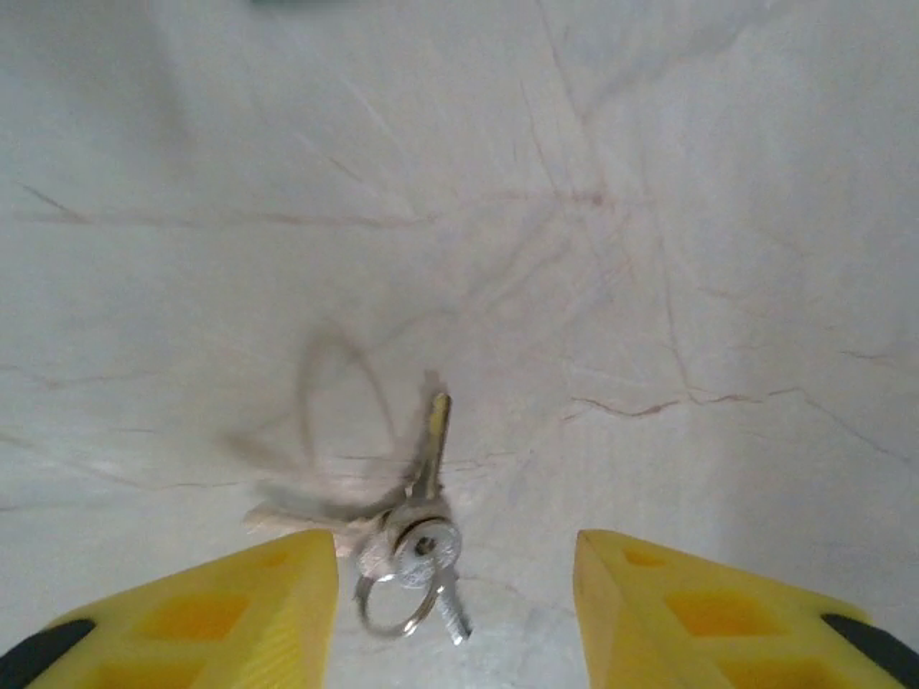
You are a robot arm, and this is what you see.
| hand lateral shift for the key @ (434, 447) (millimetres; count right as positive) | -4 |
| end effector to the key @ (434, 447) axial (millimetres) | 32 |
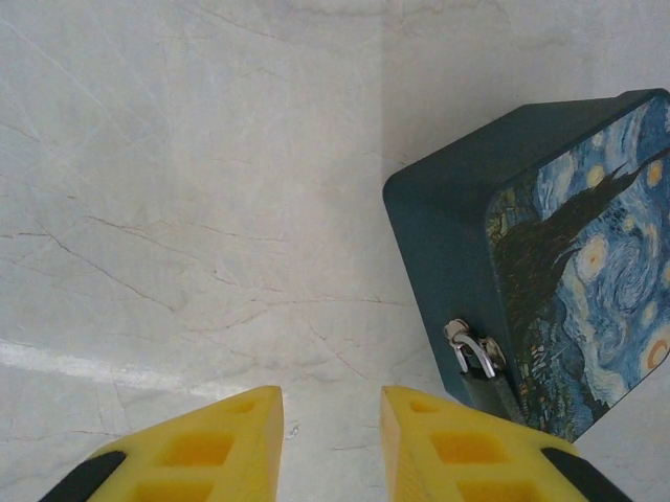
| hand lateral shift for the tin @ (450, 241) (millimetres; count right as positive) | 54 |
| end effector to the tin @ (450, 241) axial (millimetres) | 101 |
